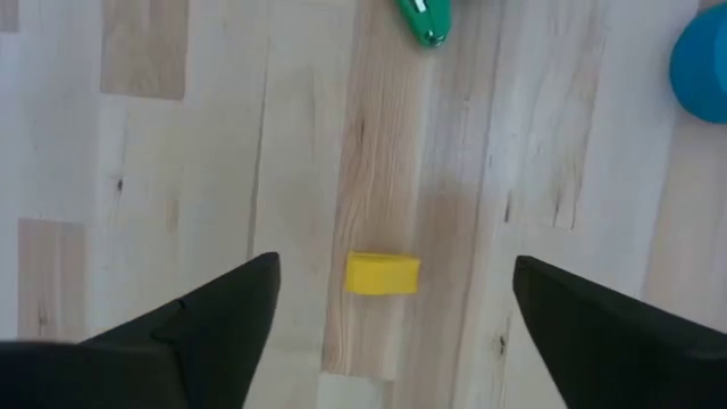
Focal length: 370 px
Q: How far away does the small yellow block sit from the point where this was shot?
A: roughly 0.188 m
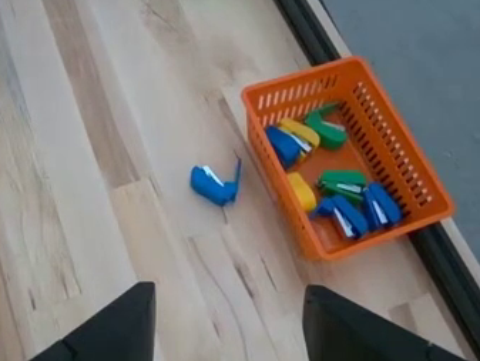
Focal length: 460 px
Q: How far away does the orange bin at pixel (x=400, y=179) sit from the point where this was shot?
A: roughly 0.377 m
